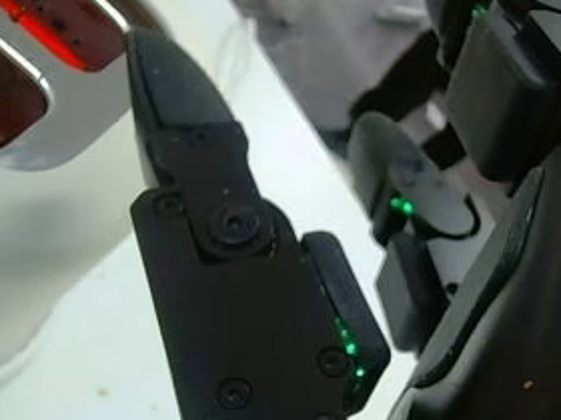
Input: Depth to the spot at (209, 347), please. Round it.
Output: 3 inches.
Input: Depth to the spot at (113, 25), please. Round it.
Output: 8 inches.
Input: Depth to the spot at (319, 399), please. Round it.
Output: 3 inches.
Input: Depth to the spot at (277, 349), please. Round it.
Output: 3 inches.
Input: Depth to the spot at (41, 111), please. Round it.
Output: 6 inches.
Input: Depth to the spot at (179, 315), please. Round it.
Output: 3 inches.
